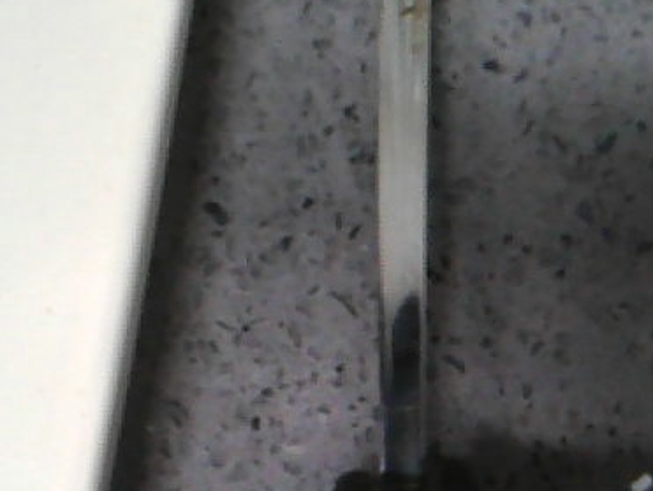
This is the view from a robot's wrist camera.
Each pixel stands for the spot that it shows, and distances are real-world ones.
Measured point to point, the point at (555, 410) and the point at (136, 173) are 2.8 in apart.
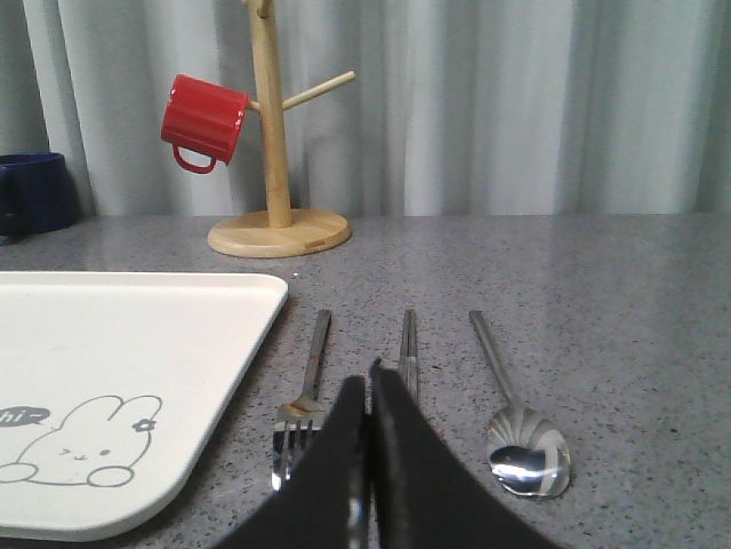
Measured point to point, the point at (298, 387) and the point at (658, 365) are 8.4 in apart.
